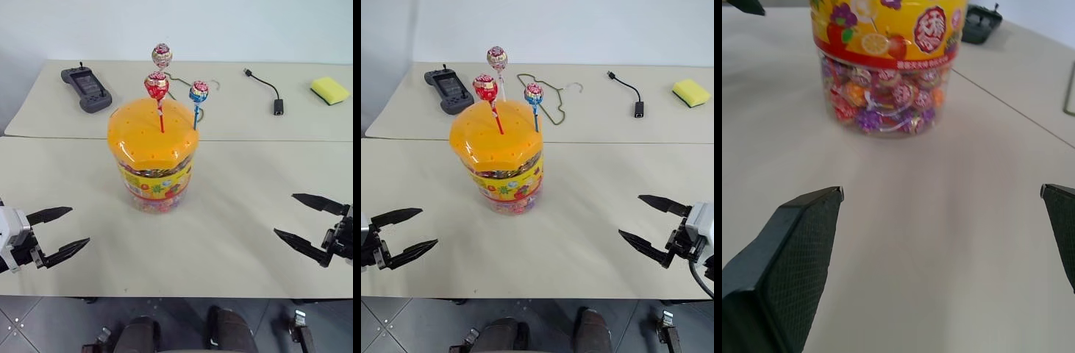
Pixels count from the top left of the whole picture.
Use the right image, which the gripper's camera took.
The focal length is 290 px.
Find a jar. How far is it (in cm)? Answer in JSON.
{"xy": [887, 66], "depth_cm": 22.9}
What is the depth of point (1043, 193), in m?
0.106
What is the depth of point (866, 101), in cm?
24.9
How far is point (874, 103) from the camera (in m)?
0.249
